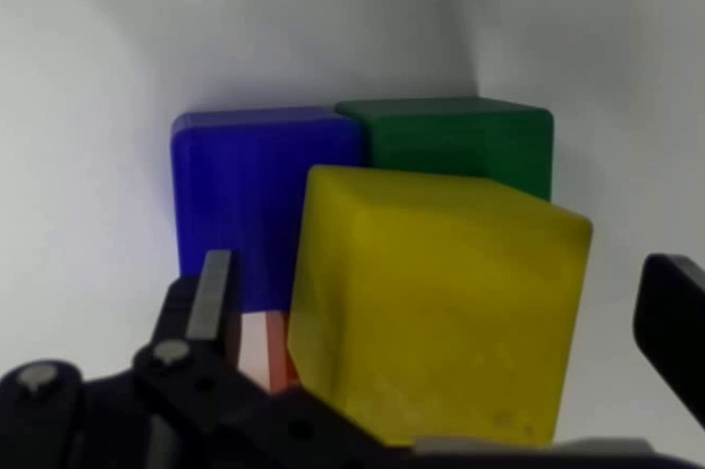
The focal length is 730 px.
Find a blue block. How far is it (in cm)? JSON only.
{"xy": [245, 151], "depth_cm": 18.0}
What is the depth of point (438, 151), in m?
0.190
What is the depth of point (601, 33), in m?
0.246
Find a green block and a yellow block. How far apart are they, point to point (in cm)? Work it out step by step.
Green block: pixel (454, 135), depth ≈ 19.0 cm
Yellow block: pixel (439, 269), depth ≈ 14.0 cm
Offset in the image plane ≈ 3.2 cm
Depth offset = 19.0 - 14.0 = 5.0 cm
Distance = sqrt(offset in the image plane^2 + depth offset^2) = sqrt(3.2^2 + 5.0^2) = 5.9 cm
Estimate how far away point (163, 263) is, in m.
0.236
